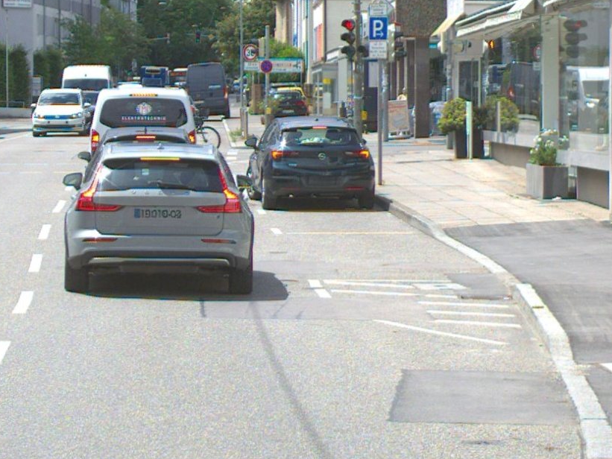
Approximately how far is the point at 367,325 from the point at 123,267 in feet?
11.0

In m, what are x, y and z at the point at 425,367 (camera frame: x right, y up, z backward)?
(0.84, -0.97, -18.05)

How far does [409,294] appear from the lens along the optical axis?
25.9 m

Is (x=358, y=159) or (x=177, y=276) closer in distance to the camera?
(x=177, y=276)

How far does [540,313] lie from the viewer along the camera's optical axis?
23680 mm

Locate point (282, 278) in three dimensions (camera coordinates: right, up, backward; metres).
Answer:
(-0.26, -0.53, -28.06)

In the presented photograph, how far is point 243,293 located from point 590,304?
4.21m

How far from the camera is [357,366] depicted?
18.0 m

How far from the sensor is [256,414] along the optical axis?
591 inches

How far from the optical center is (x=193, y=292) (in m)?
25.8

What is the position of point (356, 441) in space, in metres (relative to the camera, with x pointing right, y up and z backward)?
(0.27, -1.14, -13.77)

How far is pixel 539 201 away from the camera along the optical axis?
131 feet

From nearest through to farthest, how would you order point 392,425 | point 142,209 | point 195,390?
1. point 392,425
2. point 195,390
3. point 142,209

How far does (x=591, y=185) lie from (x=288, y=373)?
23.2 m

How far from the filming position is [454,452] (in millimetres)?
13285

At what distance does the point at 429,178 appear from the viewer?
4796 centimetres

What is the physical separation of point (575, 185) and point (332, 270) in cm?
1170

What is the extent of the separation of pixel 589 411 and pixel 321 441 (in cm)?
222

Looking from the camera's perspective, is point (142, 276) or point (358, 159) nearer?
point (142, 276)

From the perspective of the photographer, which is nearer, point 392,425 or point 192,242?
point 392,425

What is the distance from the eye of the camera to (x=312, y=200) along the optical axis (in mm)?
43334

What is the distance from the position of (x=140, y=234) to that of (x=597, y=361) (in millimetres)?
6790

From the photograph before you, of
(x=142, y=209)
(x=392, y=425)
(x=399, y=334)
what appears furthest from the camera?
(x=142, y=209)
